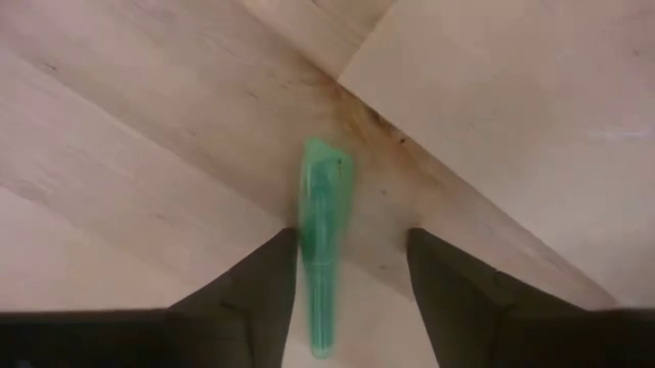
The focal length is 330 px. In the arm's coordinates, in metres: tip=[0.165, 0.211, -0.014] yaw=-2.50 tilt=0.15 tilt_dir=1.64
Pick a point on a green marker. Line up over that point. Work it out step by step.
Green marker: pixel (322, 245)
Going straight down, the gripper lands at: (356, 241)
Error right in the picture ≈ -0.011 m
Error up in the picture ≈ 0.001 m
Picture right, in the arm's axes = (cos(yaw), sin(yaw)) = (cos(-2.50), sin(-2.50)) = (-0.801, -0.598)
Picture up, in the arm's axes = (-sin(yaw), cos(yaw)) = (0.598, -0.801)
Move = error right * picture right + error up * picture up = -0.011 * (-0.801, -0.598) + 0.001 * (0.598, -0.801) = (0.009, 0.006) m
Goal = tip + move = (0.165, 0.211) + (0.009, 0.006) = (0.174, 0.217) m
Length of the move = sqrt(0.009^2 + 0.006^2) = 0.011 m
Lined up before moving (within 0.02 m)? 0.011 < 0.02, so yes
